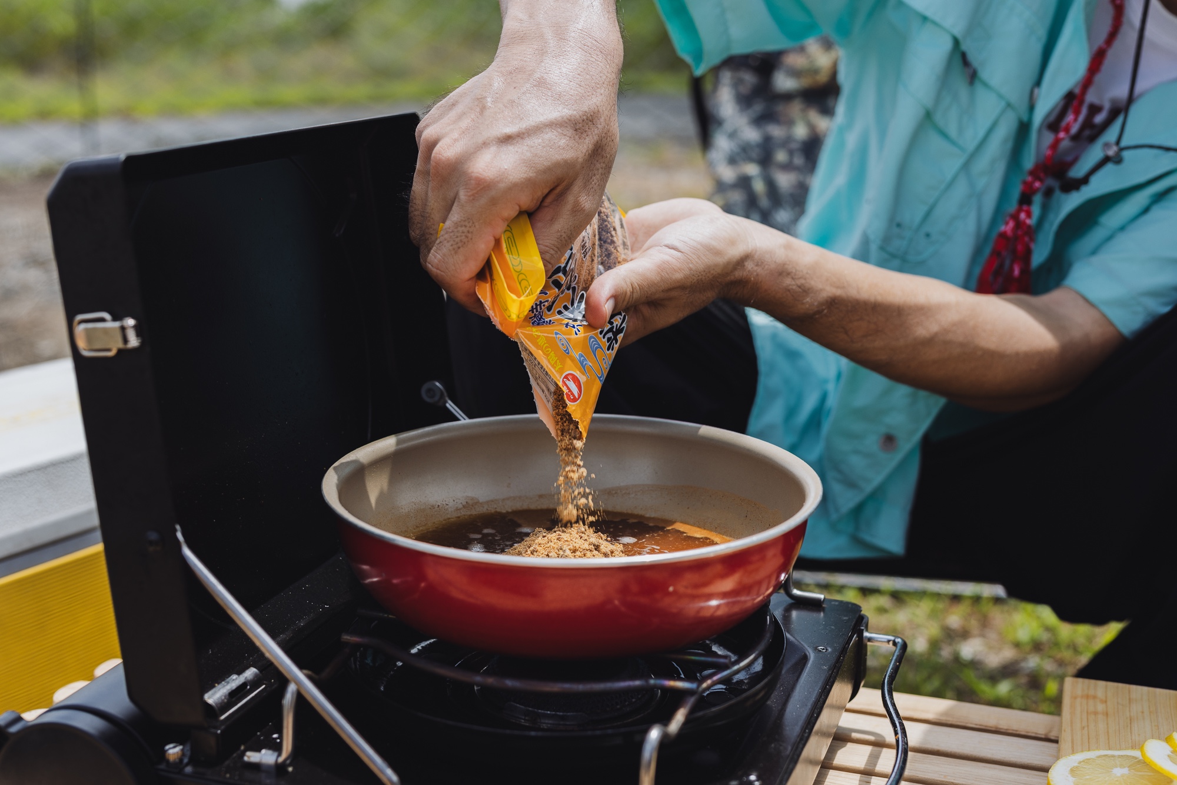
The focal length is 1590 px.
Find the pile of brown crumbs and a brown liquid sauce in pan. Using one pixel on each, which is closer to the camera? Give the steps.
Pile of brown crumbs: at (567, 544), depth: about 75.6 cm
Brown liquid sauce in pan: at (533, 519), depth: about 83.8 cm
Compare the depths: 75.6 < 83.8
Closer to the camera: pile of brown crumbs
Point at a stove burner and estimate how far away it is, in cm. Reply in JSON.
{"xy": [568, 697], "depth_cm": 73.4}
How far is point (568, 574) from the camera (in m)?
0.669
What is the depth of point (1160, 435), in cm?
97.6
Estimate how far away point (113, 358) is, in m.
0.642
